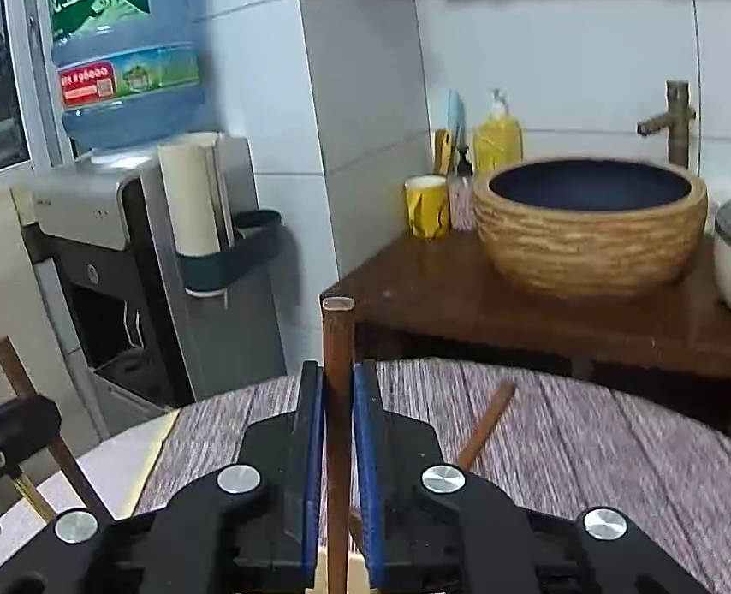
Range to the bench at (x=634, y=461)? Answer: That's 17.1 inches.
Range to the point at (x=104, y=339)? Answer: That's 38.2 inches.
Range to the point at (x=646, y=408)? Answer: That's 19.4 inches.
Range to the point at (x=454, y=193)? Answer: That's 39.6 inches.
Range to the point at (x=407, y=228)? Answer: That's 42.4 inches.
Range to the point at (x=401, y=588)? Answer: That's 2.7 inches.
